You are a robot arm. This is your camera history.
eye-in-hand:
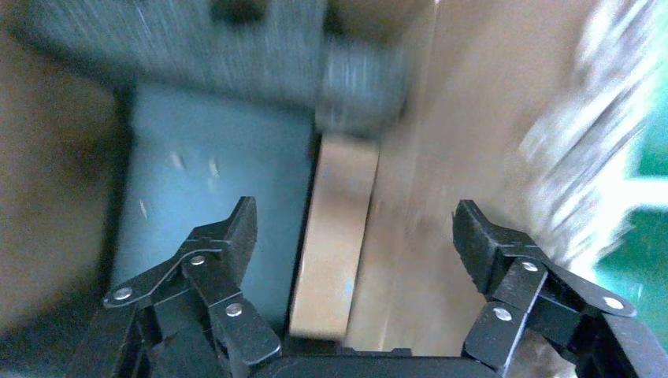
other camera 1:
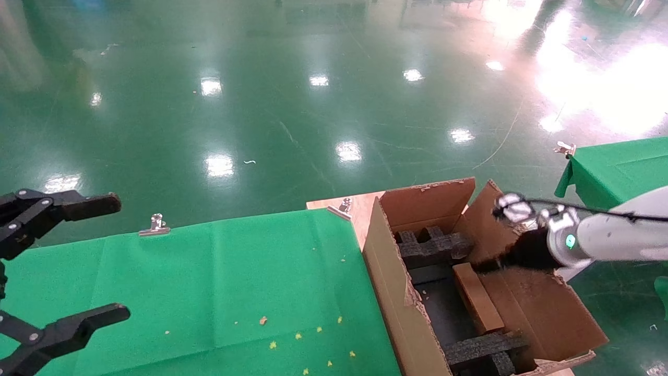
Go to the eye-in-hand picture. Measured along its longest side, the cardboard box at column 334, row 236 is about 7.4 inches.
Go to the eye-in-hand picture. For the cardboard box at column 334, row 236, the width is 2.1 inches.
